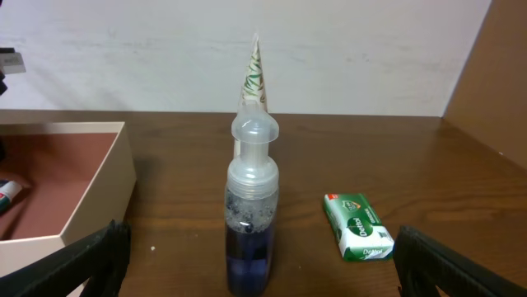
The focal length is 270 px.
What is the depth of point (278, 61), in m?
0.56
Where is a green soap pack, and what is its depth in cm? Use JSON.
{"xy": [365, 240], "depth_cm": 28.1}
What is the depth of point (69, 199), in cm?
34.2
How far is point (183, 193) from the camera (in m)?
0.37
